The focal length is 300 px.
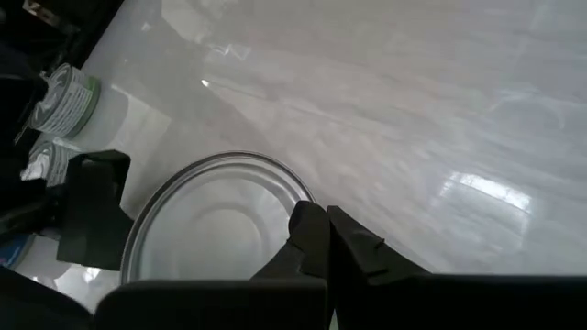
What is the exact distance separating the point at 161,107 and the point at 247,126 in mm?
108

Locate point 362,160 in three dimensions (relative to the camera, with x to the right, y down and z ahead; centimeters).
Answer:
(3.1, -0.2, 13.8)

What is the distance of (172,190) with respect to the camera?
0.146 metres

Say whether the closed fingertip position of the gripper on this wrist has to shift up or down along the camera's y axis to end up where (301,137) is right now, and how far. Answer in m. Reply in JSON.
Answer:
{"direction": "up", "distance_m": 0.034}

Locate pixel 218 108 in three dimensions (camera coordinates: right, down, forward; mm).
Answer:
(-55, -40, 209)

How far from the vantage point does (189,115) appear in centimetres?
22.6

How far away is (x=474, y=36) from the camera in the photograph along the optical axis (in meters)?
0.129

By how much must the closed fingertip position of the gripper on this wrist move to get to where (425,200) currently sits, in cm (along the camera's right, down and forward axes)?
(4.1, -0.5, 0.9)

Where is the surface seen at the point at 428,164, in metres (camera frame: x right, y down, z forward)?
(0.054, -0.001, 0.122)

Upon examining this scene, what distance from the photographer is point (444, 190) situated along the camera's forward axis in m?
0.116

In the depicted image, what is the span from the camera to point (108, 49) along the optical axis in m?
0.369

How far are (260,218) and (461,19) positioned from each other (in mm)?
132

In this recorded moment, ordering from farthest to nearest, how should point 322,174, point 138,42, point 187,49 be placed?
point 138,42
point 187,49
point 322,174

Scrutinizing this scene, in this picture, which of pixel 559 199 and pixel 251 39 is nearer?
pixel 559 199

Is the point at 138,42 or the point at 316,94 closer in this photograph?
the point at 316,94

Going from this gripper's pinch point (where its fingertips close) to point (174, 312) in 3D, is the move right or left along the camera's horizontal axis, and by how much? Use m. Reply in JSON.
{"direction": "left", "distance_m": 0.025}

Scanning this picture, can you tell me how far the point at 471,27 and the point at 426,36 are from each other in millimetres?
19

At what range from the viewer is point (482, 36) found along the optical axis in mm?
127

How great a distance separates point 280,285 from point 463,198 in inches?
3.93

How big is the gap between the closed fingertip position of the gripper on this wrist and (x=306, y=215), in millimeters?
16

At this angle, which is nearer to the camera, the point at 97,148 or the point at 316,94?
the point at 316,94

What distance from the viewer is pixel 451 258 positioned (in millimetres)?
107

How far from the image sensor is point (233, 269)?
0.145m

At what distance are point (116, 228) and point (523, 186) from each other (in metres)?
0.192

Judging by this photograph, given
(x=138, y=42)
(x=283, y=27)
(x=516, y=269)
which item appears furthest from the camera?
(x=138, y=42)

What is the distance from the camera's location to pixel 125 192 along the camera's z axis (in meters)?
0.240

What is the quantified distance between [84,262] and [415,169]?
0.607 ft
